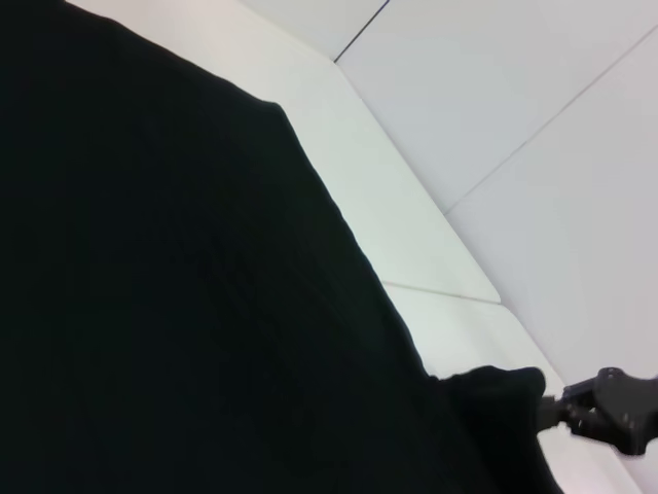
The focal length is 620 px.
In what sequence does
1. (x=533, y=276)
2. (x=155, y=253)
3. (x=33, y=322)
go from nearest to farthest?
(x=33, y=322)
(x=155, y=253)
(x=533, y=276)

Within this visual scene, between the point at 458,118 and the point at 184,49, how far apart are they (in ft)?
1.607

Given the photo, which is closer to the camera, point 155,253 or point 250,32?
point 155,253

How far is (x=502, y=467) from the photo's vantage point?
0.527m

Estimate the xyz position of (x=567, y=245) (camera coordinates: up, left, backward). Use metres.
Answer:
(0.007, -0.348, -0.896)

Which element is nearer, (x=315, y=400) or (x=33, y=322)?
(x=33, y=322)

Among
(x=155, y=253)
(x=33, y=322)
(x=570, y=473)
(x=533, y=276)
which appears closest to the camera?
(x=33, y=322)

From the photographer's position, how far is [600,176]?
879 mm

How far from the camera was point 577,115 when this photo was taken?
2.978 feet

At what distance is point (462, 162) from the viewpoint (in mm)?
1008

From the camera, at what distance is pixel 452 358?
2.186 feet

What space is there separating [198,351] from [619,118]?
727mm

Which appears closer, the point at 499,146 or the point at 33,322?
the point at 33,322

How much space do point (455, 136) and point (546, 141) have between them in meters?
0.147

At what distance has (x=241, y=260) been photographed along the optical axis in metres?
0.498

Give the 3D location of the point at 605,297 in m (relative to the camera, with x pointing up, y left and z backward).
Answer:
(-0.064, -0.385, -0.860)

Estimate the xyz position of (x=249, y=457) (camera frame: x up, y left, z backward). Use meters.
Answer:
(-0.120, 0.042, -0.365)

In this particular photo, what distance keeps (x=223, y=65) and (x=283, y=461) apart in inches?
20.58

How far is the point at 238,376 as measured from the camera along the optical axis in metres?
0.405

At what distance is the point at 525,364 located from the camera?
0.820 meters

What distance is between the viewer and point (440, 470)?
485 mm

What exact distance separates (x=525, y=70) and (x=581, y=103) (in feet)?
0.340

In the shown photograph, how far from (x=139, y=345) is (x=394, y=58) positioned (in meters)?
0.871
